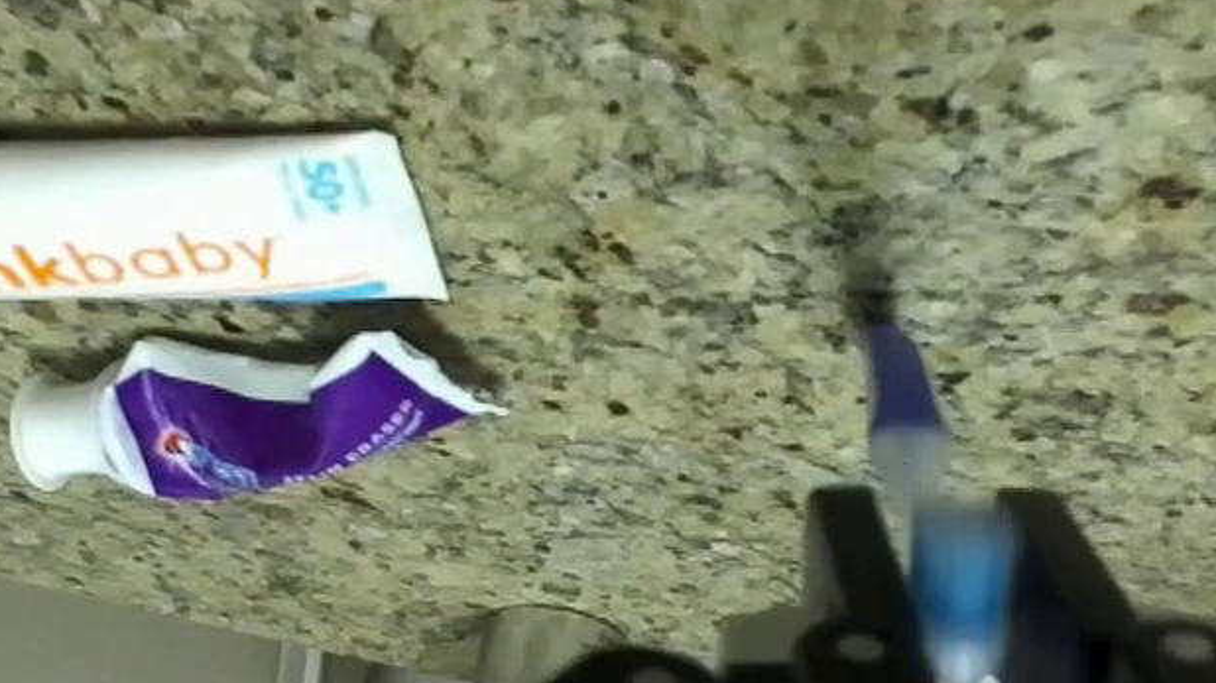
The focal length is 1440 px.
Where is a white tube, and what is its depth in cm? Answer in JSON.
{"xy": [241, 217], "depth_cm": 29.5}
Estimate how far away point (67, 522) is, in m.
0.49
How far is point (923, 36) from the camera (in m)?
0.25
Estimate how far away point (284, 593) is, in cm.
53.0
